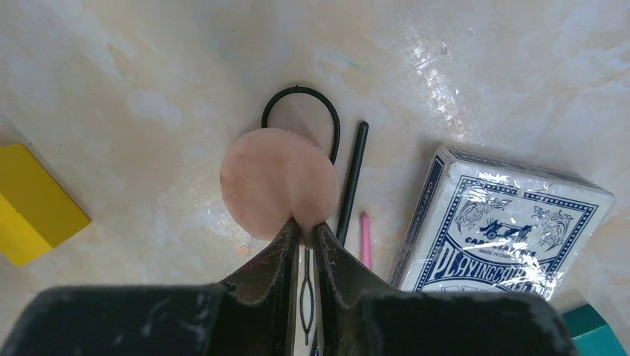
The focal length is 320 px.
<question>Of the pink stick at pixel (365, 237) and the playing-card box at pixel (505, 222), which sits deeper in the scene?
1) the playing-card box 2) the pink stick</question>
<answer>2</answer>
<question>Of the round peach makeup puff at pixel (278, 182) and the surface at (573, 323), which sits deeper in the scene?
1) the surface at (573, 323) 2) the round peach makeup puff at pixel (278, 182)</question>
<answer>1</answer>
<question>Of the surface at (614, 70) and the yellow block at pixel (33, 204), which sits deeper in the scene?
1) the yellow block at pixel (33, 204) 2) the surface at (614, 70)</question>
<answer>1</answer>
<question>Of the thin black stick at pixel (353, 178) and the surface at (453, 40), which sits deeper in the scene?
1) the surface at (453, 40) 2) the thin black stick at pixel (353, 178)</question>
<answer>2</answer>
